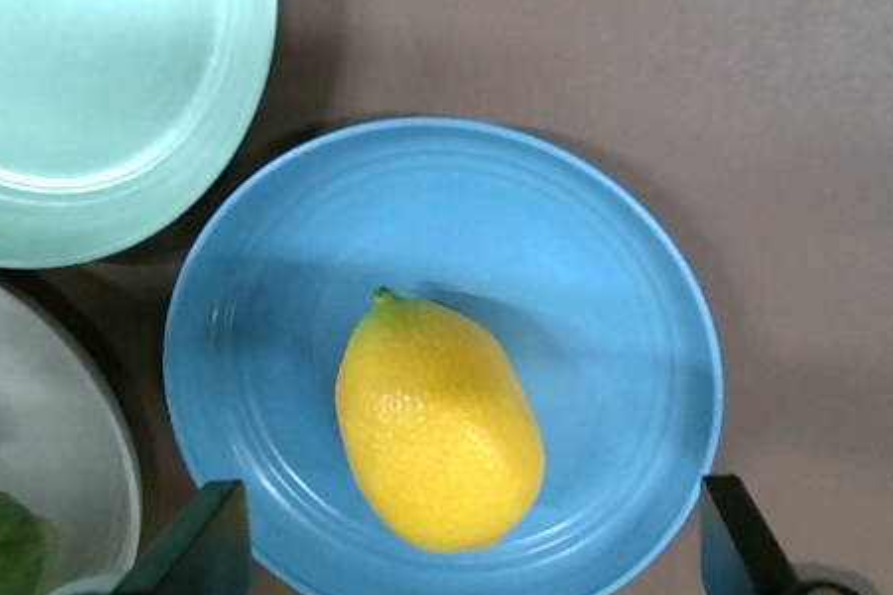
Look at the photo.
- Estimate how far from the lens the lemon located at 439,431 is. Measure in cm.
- About 22.9 centimetres.
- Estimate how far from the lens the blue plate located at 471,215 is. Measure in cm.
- About 26.7 centimetres.
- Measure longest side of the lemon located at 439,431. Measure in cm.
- I make the lemon located at 439,431 about 8.8 centimetres.
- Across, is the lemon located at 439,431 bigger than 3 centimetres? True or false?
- True
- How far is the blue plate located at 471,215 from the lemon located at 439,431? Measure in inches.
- Around 3.0 inches, point to point.
